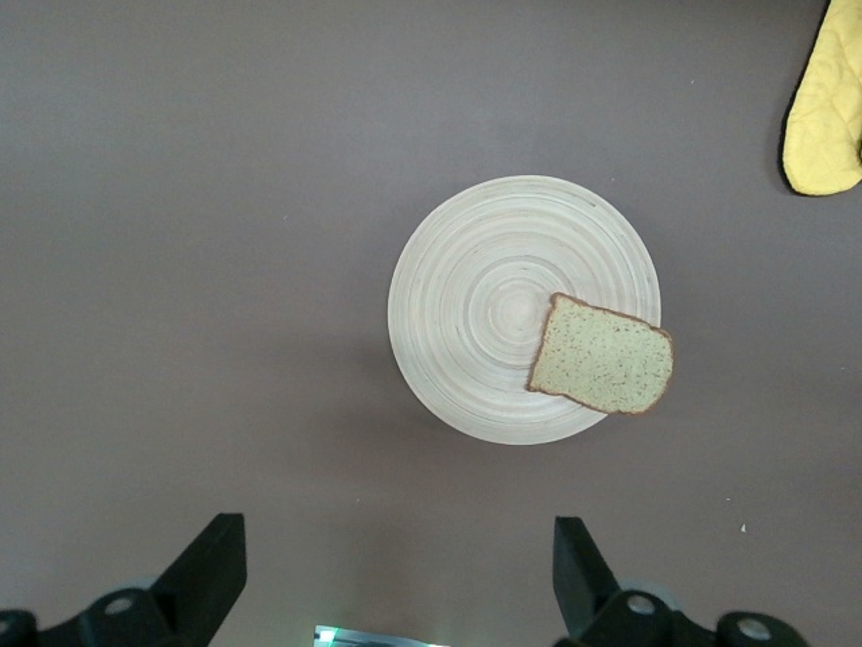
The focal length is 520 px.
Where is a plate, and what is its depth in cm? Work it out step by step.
Position in the image: (472, 309)
Edges: (449, 425), (588, 190)
Apparent size = sqrt((588 - 449)^2 + (425 - 190)^2) = 273 px
True size ≈ 30.0 cm
Depth = focal length * true size / apparent size = 520 * 30.0 / 273 = 57.1 cm
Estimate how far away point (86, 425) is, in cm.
65.9
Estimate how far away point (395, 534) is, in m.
0.664
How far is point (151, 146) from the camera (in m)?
0.595
